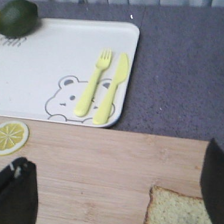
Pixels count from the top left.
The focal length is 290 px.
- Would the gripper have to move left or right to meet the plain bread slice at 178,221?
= right
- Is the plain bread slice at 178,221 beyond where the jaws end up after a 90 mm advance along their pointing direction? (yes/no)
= yes
